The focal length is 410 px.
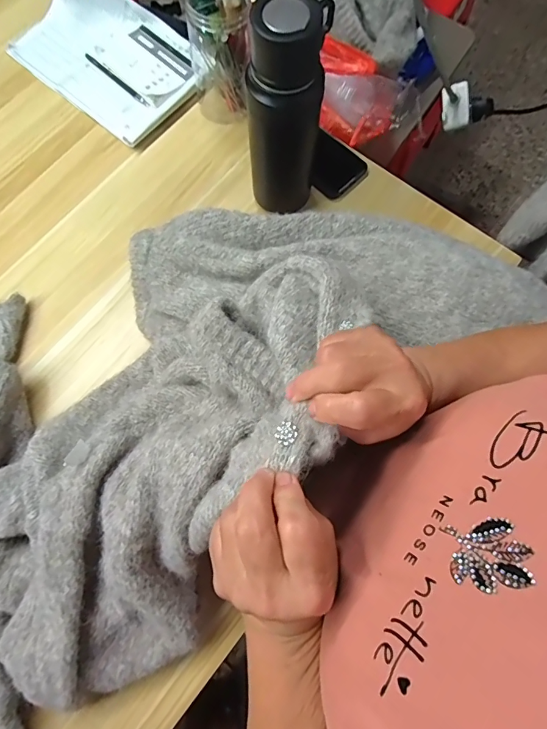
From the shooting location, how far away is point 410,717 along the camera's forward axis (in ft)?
0.57

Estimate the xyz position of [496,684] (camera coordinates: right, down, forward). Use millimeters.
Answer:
(89, 128, 161)

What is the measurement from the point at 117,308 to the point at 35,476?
0.24 m

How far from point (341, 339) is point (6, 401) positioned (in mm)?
419

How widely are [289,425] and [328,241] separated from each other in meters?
0.26

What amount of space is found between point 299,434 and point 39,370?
43.8cm

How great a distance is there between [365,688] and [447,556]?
0.07 metres

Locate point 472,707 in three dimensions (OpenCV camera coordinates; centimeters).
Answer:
(7.9, 13.7, 16.1)

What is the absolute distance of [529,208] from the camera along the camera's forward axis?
0.57 metres

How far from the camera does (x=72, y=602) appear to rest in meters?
0.38

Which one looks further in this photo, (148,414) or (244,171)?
(244,171)

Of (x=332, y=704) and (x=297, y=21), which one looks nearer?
(x=332, y=704)

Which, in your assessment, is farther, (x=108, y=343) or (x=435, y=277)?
(x=108, y=343)

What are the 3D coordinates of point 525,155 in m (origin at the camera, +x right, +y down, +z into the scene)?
(0.865, -0.717, 1.409)

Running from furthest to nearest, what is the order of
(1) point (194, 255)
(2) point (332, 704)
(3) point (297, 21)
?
(1) point (194, 255)
(3) point (297, 21)
(2) point (332, 704)

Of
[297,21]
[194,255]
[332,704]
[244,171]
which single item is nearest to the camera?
[332,704]

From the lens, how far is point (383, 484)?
0.28 m

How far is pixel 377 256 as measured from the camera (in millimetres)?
432

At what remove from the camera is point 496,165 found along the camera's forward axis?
1399 millimetres

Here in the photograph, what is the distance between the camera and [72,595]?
1.255ft

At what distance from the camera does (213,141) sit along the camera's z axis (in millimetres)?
621

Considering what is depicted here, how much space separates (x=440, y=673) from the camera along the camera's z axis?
6.90 inches

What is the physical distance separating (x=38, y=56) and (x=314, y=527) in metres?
0.83
